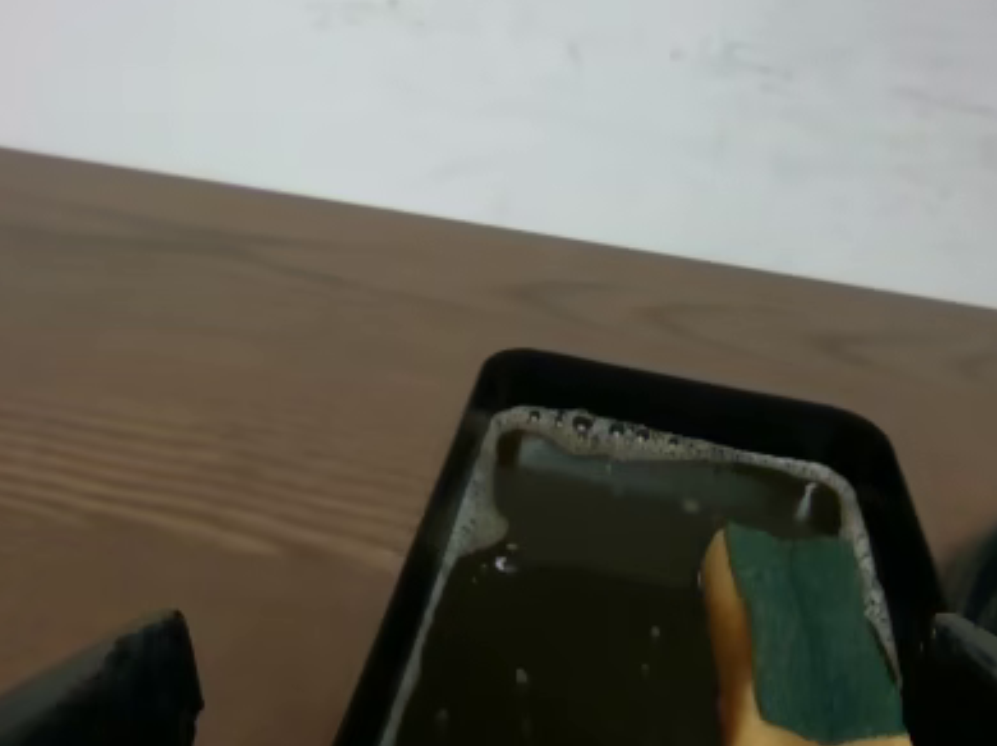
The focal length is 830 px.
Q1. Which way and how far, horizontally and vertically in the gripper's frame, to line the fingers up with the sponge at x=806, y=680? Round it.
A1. 8 cm right; 13 cm down

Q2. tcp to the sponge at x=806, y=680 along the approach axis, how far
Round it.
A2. approximately 12 cm

